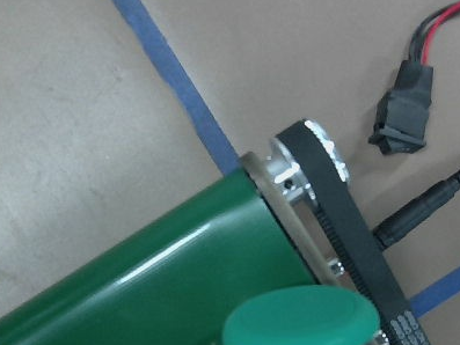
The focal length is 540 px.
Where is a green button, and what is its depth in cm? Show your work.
Position in the image: (297, 330)
Endpoints: (224, 341), (378, 319)
Size in pixels = sqrt((378 - 224)^2 + (341 - 319)^2) = 156 px
True size: about 3.9 cm
Distance = focal length * true size / size in pixels = 540 * 3.9 / 156 = 13.5 cm
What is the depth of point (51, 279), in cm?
23.1
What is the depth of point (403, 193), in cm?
23.9
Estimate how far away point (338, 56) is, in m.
0.231
